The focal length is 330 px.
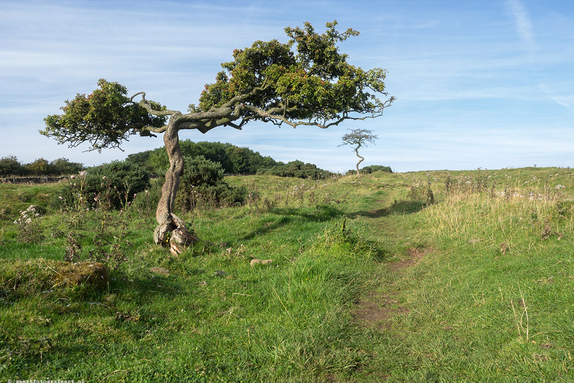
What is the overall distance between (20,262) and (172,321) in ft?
8.28

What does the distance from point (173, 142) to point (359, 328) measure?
307 inches

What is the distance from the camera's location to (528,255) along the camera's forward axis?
603 centimetres

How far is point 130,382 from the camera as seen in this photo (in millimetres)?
3344

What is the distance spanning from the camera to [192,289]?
6022 millimetres

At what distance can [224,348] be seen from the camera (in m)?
4.07

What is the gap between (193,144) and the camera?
58114 millimetres

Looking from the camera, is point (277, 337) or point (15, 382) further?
point (277, 337)

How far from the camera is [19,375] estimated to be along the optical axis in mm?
3276

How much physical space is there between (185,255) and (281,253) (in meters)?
2.27

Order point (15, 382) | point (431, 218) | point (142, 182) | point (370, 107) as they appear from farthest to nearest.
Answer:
point (142, 182)
point (370, 107)
point (431, 218)
point (15, 382)

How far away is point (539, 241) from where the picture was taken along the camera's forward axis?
6523 mm

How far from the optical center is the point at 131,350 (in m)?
3.92

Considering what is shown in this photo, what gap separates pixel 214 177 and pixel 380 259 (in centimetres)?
1093

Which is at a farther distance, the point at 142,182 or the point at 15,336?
the point at 142,182

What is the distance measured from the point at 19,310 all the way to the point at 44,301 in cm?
31

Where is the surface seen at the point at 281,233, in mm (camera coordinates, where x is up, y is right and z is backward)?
(-1288, -164, -10131)

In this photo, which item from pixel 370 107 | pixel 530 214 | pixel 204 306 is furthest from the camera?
pixel 370 107

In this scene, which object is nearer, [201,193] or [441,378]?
[441,378]

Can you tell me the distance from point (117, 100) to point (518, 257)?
13.0 m

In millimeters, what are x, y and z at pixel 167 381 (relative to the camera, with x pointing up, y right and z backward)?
(-1941, -1219, -3391)

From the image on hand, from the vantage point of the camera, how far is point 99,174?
1679 cm

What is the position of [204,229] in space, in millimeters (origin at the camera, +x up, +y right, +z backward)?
(-1230, -2634, -10648)
